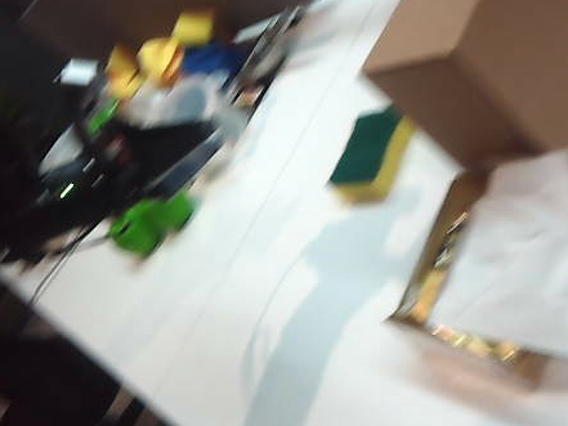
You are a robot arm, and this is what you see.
dist the spot at (244, 188) to the spot at (318, 379) in cm? Format: JSON
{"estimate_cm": 39.2}
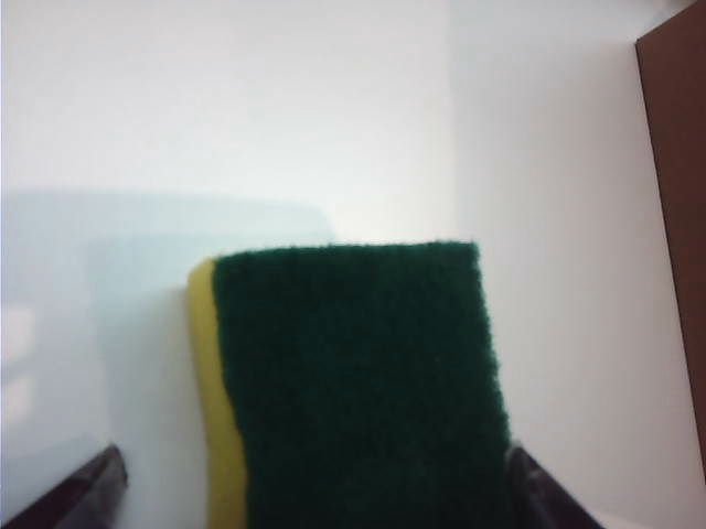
dist the spot at (29, 300) to the spot at (629, 438) in cm? Format: JSON
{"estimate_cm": 19.7}
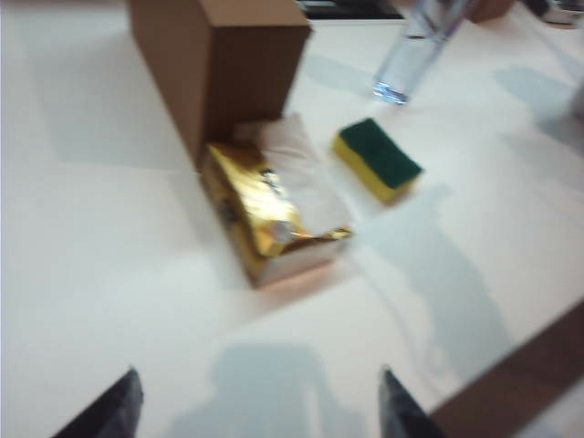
dist the spot at (354, 180) to the spot at (541, 376) in cm? Format: JSON
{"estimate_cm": 30.7}
